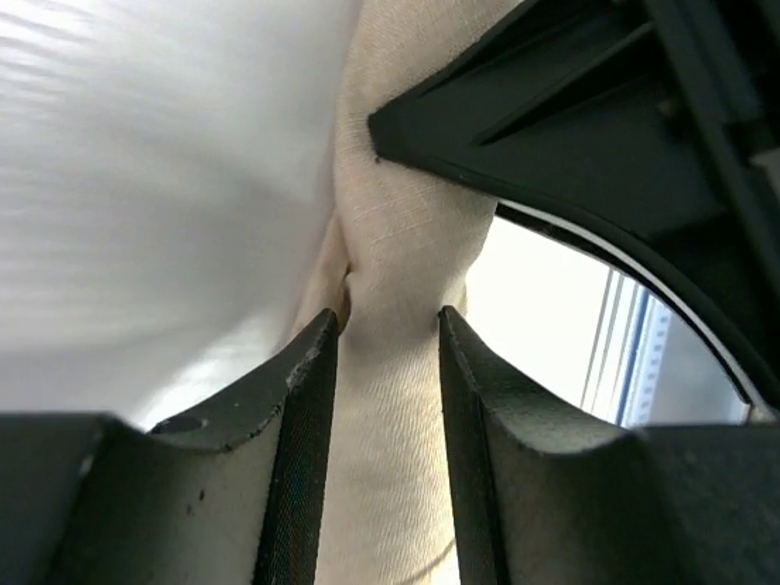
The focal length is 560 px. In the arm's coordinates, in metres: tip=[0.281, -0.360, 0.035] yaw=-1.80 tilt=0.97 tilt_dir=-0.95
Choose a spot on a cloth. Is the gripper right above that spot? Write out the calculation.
Cloth: pixel (403, 246)
Going straight down, the gripper lands at: (383, 317)
Offset right in the picture ~ 0.005 m
Offset up in the picture ~ 0.019 m
Picture right, in the arm's axes = (cos(yaw), sin(yaw)) = (cos(-1.80), sin(-1.80)) = (-0.227, -0.974)
Picture up, in the arm's axes = (-sin(yaw), cos(yaw)) = (0.974, -0.227)
Move = offset right * picture right + offset up * picture up = 0.005 * (-0.227, -0.974) + 0.019 * (0.974, -0.227) = (0.017, -0.009) m
Target = tip + move = (0.281, -0.360) + (0.017, -0.009) = (0.298, -0.369) m
Length of the move = sqrt(0.017**2 + (-0.009)**2) = 0.019 m
Lined up (within 0.02 m)? 0.019 < 0.02, so yes
